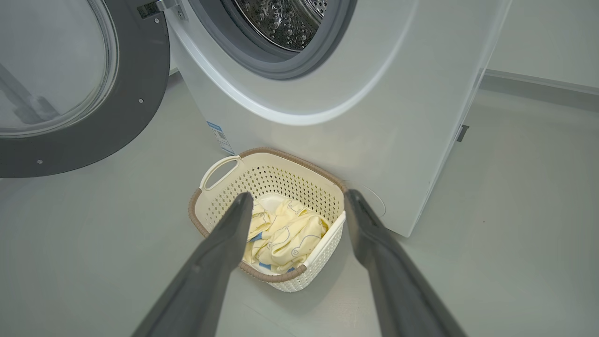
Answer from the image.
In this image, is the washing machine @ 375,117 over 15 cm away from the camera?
yep

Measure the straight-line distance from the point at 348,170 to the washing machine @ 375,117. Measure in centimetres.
~13.3 cm

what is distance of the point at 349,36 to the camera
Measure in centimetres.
~27.4 cm

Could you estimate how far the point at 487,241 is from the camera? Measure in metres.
~0.453 m

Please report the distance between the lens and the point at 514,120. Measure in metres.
~0.665 m

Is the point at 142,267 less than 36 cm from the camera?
nope

